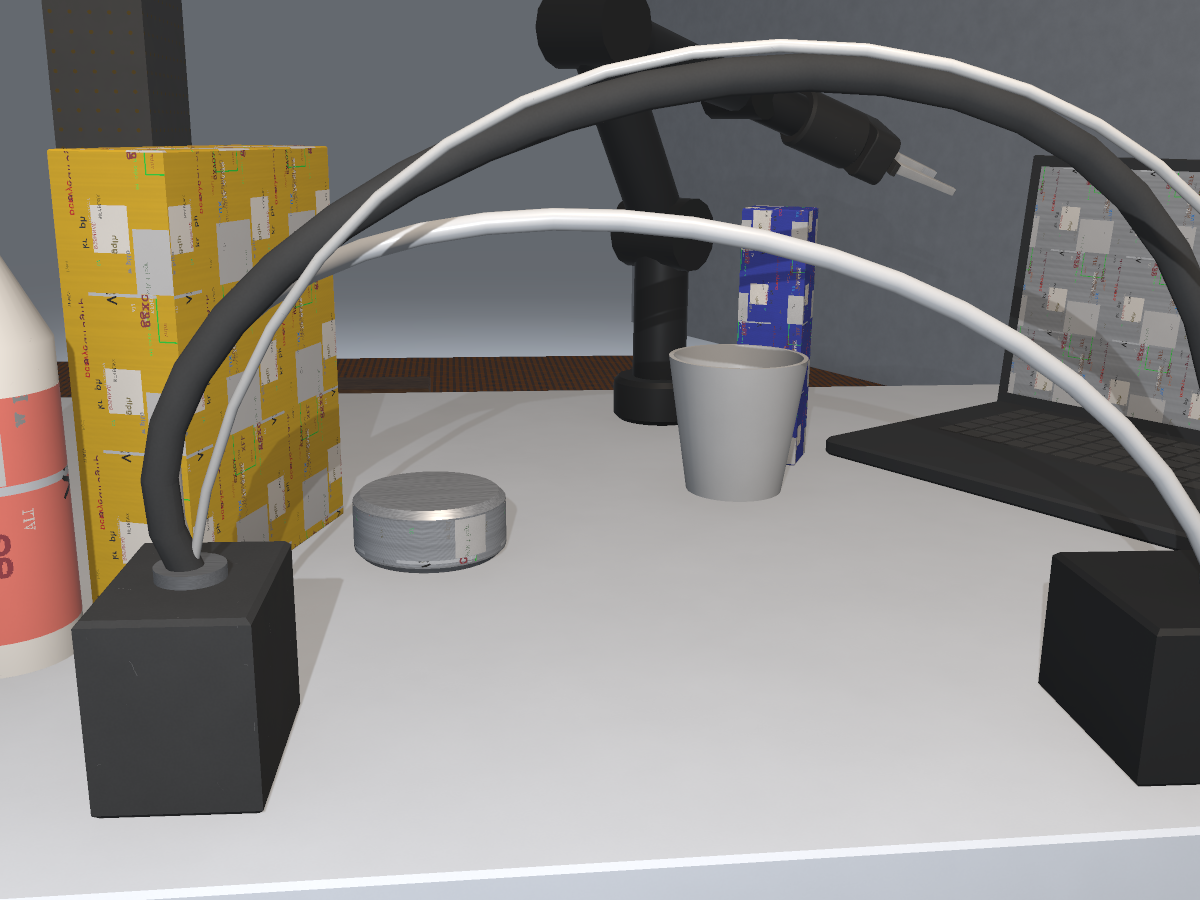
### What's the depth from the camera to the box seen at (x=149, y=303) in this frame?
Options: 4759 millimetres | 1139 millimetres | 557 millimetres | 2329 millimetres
557 millimetres

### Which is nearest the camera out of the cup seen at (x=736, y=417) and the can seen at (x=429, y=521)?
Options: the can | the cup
the can

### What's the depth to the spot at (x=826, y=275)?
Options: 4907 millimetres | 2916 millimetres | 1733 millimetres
4907 millimetres

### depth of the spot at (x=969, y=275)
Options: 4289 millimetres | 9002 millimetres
4289 millimetres

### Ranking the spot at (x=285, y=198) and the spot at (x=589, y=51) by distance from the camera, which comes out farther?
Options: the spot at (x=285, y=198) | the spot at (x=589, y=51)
the spot at (x=589, y=51)

